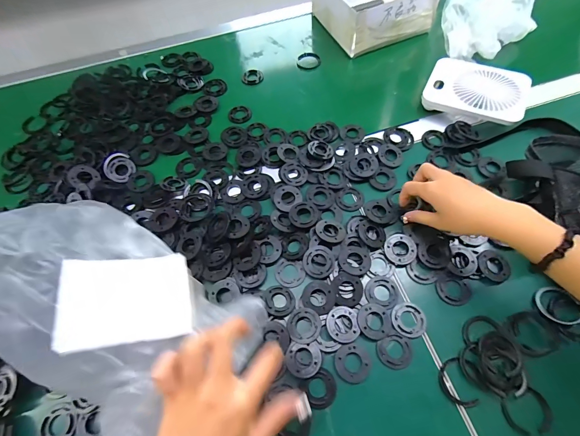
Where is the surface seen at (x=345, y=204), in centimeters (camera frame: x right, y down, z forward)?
(8.9, -2.2, 47.7)

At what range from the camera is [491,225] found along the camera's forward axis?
0.344 meters

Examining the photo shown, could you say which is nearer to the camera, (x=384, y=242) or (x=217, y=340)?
(x=217, y=340)

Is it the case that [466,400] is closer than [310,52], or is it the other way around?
[466,400]

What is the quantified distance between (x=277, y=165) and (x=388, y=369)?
342 millimetres

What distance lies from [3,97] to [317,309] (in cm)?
155.2

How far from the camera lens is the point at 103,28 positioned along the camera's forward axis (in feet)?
4.979

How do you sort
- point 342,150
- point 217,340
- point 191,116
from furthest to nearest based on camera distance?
point 191,116, point 342,150, point 217,340

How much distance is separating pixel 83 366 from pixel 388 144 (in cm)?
49.6

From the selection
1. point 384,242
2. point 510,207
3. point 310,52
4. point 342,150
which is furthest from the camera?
point 310,52

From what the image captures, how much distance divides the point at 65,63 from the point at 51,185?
55.38 inches

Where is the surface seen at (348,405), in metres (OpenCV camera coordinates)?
(0.070, 0.222, 0.355)

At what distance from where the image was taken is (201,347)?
240mm

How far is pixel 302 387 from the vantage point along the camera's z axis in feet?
1.209

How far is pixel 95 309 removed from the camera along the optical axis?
253mm

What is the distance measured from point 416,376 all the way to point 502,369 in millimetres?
99

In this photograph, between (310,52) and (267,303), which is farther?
(310,52)

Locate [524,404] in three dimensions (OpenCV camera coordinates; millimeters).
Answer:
(266, 211, 339)

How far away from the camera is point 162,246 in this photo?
31.5cm

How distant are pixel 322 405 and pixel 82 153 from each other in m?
0.559

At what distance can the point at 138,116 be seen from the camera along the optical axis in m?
0.587

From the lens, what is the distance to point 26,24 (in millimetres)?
1430

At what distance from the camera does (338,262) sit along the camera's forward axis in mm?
418
